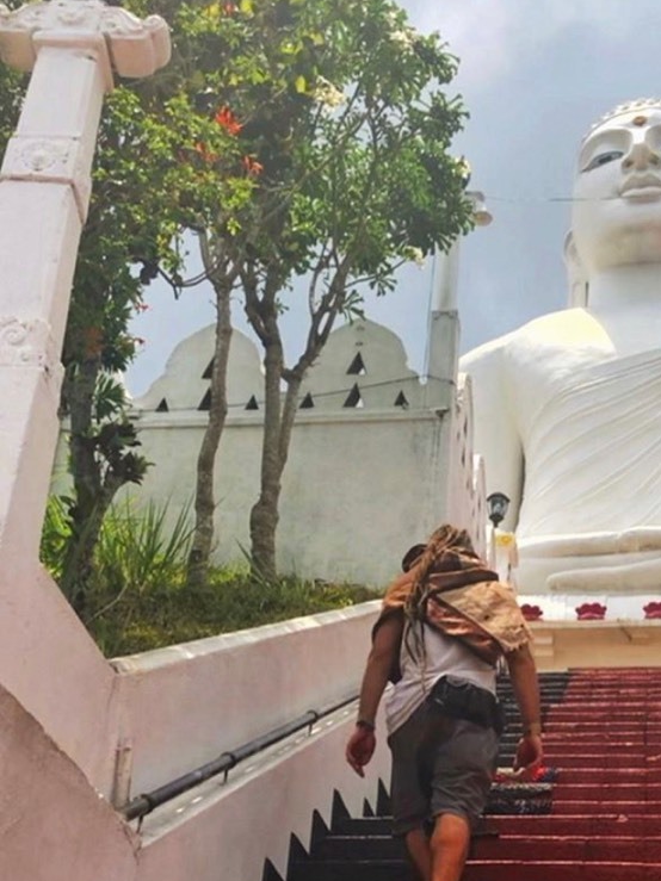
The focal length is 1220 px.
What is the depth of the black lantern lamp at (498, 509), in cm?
1328.1
